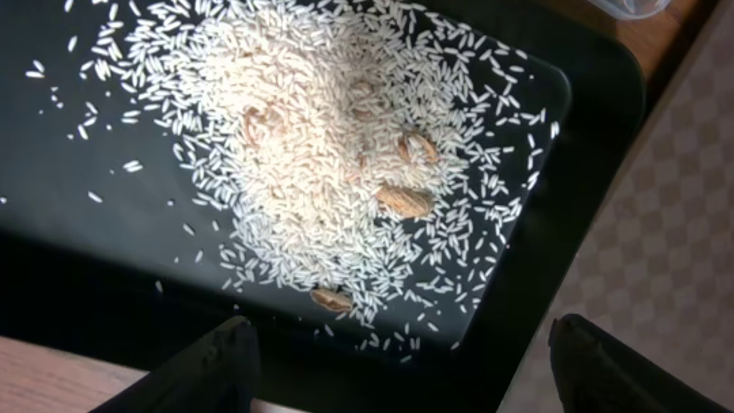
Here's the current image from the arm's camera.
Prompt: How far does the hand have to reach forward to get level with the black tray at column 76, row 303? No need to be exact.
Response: About 7 cm.

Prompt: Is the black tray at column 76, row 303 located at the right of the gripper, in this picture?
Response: No.

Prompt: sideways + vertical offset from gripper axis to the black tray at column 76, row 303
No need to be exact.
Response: 14 cm left, then 6 cm down.

